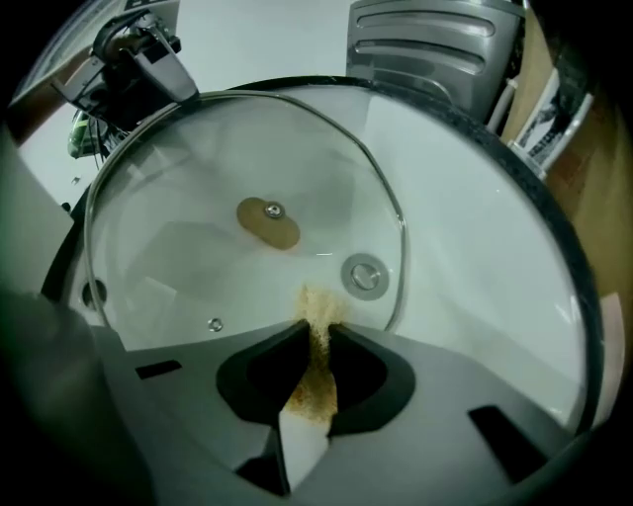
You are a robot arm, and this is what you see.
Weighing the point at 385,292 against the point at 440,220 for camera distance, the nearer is the point at 440,220.
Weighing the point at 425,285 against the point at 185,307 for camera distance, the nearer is the point at 185,307.
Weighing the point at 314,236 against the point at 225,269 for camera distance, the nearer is the point at 225,269.
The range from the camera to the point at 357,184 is 0.205 m.
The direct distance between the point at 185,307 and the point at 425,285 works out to 0.271 m.
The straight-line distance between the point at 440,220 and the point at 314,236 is 0.143 m.
